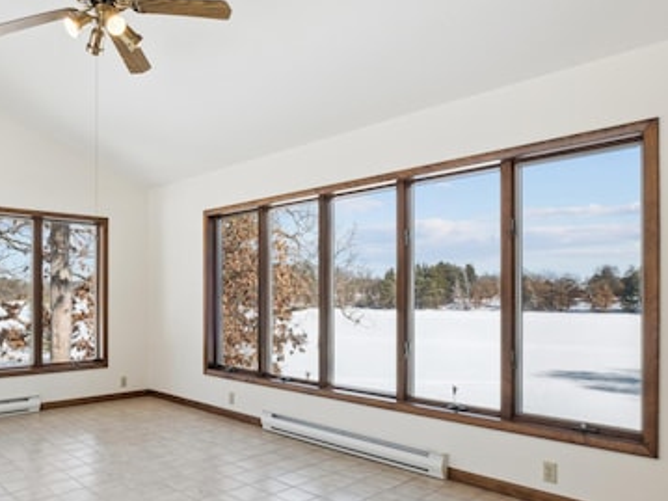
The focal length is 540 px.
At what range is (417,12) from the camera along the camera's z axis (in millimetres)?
3444

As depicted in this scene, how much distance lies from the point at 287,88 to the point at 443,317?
7.05ft

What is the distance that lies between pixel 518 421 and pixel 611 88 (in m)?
2.13

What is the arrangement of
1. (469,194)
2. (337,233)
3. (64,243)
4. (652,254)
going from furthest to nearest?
(64,243) > (337,233) > (469,194) > (652,254)

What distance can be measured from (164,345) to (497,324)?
13.5ft

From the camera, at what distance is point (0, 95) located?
16.9 ft

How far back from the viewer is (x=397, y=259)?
454cm

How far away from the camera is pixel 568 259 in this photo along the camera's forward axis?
12.5ft

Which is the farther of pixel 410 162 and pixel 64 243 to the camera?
pixel 64 243

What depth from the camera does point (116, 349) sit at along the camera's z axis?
6.31m

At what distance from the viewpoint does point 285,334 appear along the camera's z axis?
5.43 metres

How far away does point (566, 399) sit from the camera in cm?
372

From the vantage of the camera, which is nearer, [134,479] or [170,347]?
[134,479]

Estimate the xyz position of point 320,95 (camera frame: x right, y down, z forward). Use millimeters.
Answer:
(-141, -1183, 4378)

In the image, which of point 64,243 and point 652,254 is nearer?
point 652,254

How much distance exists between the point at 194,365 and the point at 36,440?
6.66ft

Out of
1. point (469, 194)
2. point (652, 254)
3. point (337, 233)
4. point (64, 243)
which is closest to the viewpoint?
point (652, 254)

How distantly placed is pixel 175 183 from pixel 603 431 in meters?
5.05

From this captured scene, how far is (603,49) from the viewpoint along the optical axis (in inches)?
141

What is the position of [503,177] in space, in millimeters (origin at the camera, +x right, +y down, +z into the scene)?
(1111, -472, 4047)

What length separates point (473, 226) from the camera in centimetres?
426

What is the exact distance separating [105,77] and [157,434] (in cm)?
332

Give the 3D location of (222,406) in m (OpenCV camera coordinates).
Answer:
(-1.25, 1.74, 5.70)
